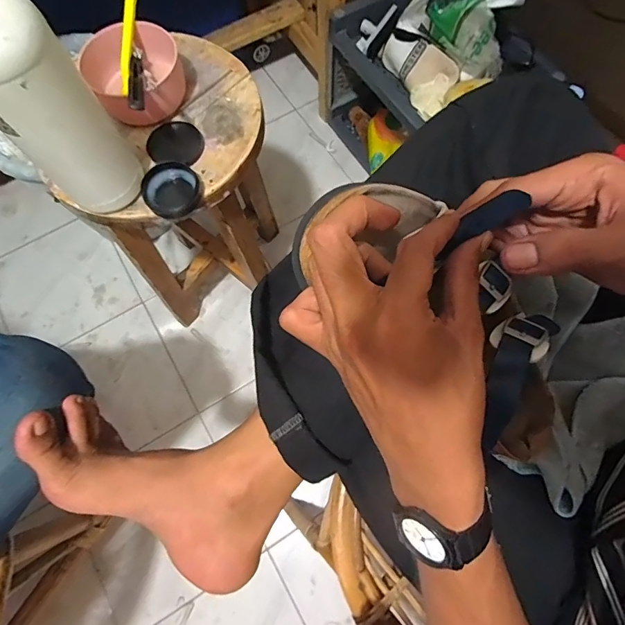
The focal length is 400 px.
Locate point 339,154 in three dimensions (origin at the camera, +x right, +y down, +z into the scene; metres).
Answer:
(0.071, -0.421, 1.071)

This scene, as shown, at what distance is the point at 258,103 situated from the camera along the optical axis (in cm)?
50.1

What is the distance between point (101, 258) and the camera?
3.196 feet

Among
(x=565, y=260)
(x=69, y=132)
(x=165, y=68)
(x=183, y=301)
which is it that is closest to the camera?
(x=565, y=260)

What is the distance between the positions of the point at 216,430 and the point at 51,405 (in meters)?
0.522

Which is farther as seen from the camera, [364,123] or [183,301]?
[364,123]

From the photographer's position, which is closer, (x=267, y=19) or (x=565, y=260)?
(x=565, y=260)

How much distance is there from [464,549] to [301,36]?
3.797ft

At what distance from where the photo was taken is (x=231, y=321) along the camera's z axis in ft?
3.044

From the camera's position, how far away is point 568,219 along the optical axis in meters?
0.248

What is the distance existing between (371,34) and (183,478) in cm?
93.7

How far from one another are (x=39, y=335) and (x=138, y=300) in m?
0.228

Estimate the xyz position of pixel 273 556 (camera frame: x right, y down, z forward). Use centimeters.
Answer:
(-7.5, 47.0, 77.5)

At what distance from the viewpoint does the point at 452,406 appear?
18.9cm

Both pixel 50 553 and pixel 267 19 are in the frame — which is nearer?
pixel 50 553

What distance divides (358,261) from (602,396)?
0.275 m

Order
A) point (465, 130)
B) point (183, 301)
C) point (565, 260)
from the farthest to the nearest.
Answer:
point (183, 301) > point (465, 130) > point (565, 260)

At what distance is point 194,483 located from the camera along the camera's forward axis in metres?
0.336

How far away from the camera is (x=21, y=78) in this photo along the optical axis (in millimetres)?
300

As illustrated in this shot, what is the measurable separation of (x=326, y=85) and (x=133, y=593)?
1.170 meters

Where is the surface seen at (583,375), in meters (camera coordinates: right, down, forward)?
(0.237, 0.055, 0.353)

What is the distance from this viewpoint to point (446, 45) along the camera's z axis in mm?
754

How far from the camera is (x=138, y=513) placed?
1.104ft
